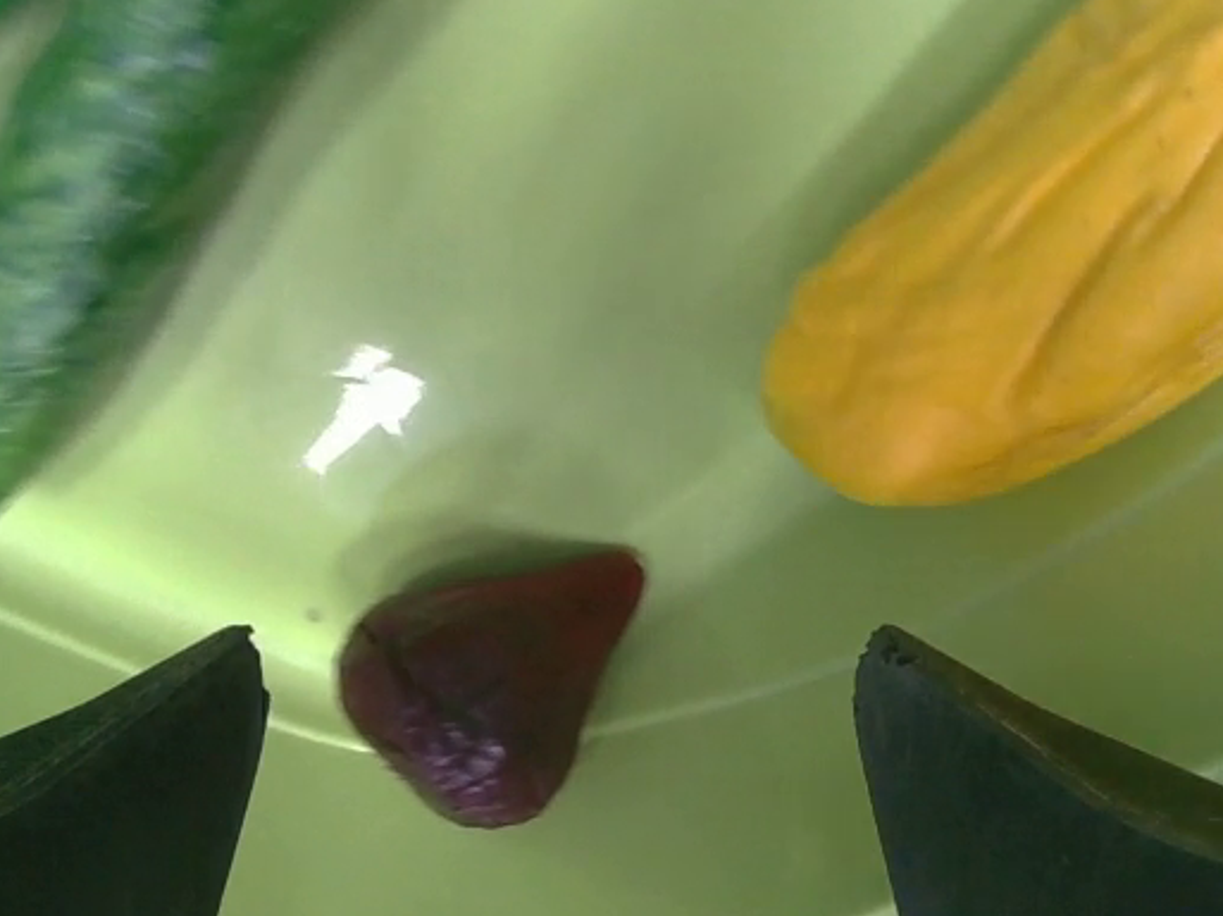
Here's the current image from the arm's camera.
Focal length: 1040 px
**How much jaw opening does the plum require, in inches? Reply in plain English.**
Measured across, the plum comes to 1.8 inches.

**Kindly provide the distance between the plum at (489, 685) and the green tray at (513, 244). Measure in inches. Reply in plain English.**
A string stretched from the plum to the green tray would measure 3.1 inches.

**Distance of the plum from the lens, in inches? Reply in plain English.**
The camera sees the plum at a depth of 7.4 inches.

